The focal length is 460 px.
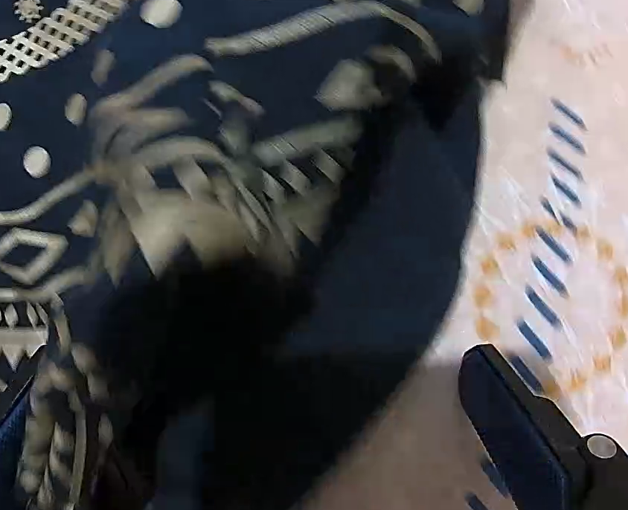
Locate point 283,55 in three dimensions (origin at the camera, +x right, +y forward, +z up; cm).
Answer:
(-0.6, 9.4, 4.4)

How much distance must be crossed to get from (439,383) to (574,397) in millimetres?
43

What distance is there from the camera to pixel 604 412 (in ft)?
0.355

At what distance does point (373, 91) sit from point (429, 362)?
7.2 cm

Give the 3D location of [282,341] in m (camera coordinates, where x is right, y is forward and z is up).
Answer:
(-0.008, 0.112, -0.021)

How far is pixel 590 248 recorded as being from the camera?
0.408ft

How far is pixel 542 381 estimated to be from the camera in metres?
0.116

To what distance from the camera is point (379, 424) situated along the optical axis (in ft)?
0.370

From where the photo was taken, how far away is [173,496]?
4.03 inches

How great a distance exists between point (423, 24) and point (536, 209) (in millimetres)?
67

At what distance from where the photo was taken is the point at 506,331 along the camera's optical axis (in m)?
0.121

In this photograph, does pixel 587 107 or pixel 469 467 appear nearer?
pixel 469 467

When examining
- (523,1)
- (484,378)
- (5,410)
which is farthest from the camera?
(523,1)

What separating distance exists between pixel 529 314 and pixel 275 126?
0.291 feet

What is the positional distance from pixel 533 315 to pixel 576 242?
0.028 metres

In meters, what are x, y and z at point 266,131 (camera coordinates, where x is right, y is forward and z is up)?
(-0.010, 0.093, 0.026)

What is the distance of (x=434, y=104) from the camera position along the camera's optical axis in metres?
0.131

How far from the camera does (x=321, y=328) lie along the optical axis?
0.114 m

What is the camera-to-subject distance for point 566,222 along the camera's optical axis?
0.129 m

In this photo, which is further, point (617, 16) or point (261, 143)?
point (617, 16)

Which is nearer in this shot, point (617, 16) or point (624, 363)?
point (624, 363)

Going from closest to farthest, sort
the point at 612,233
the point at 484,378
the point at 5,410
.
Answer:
1. the point at 5,410
2. the point at 484,378
3. the point at 612,233
